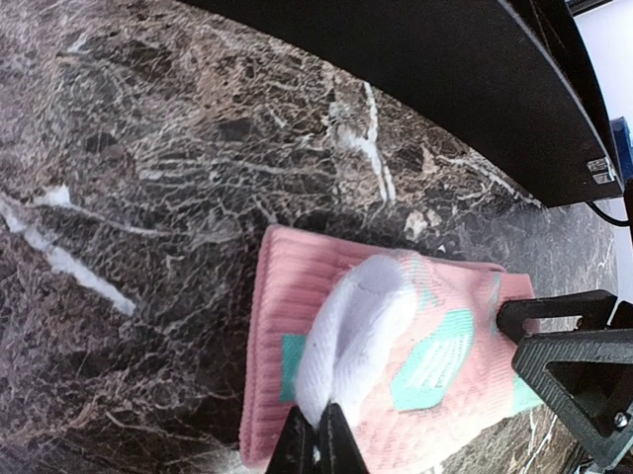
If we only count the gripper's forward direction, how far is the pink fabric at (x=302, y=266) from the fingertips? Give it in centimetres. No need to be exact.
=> 3
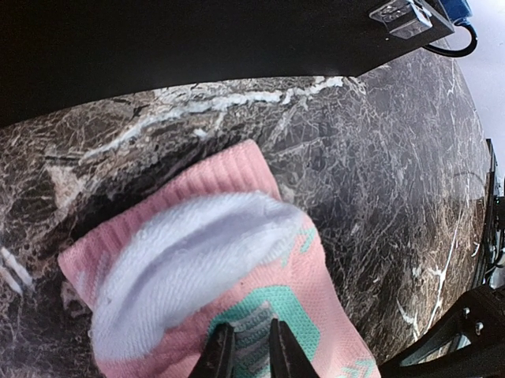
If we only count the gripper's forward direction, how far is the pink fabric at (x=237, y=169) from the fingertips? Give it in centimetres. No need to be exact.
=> 4
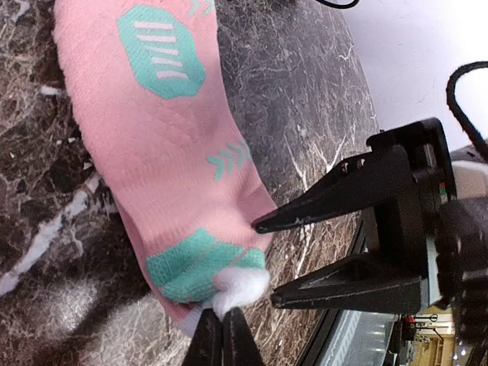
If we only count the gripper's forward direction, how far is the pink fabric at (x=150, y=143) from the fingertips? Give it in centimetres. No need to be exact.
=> 5
